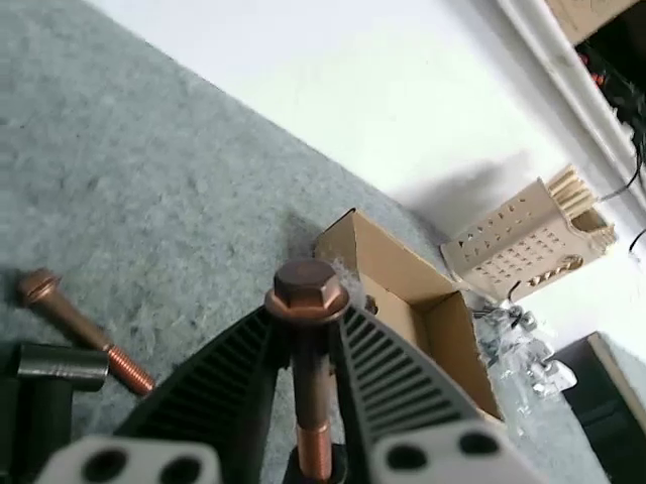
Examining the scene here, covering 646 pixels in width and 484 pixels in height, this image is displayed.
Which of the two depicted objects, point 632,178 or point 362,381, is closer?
point 362,381

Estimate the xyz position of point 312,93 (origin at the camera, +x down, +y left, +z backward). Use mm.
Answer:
(-159, 12, -485)

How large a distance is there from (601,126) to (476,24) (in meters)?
0.26

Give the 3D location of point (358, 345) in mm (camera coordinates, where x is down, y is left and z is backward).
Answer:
(23, -8, -100)

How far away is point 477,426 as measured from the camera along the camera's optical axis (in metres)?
0.08

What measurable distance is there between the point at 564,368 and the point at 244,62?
56.3 centimetres

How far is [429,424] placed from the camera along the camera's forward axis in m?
0.08

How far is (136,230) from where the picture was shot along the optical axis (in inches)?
10.03

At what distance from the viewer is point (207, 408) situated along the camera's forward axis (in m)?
0.09

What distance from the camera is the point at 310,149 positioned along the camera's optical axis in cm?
47.9

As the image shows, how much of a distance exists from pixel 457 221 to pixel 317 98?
32.5 centimetres

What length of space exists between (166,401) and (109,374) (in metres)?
0.13

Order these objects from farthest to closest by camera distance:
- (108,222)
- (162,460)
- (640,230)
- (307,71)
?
(640,230), (307,71), (108,222), (162,460)

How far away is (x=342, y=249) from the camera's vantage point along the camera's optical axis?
347 millimetres

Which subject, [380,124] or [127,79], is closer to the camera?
[127,79]

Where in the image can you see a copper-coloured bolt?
(308, 292)

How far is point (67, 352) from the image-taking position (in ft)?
0.59

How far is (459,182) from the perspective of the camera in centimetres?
63.9
